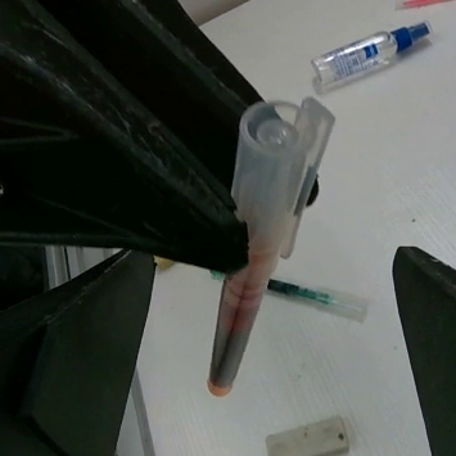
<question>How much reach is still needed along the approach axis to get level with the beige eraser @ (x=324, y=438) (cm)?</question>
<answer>1.0 centimeters.</answer>
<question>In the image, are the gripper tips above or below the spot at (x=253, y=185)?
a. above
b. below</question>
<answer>b</answer>
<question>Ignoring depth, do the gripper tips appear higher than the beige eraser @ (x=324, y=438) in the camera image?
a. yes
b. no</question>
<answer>a</answer>
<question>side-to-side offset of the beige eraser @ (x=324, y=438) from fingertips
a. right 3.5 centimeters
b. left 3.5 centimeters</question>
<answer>a</answer>
